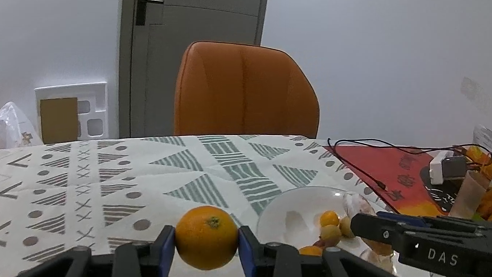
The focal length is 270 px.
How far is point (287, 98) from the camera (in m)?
0.803
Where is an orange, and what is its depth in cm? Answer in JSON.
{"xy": [205, 234], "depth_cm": 13.6}
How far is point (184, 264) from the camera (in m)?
0.248
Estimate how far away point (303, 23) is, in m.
1.211
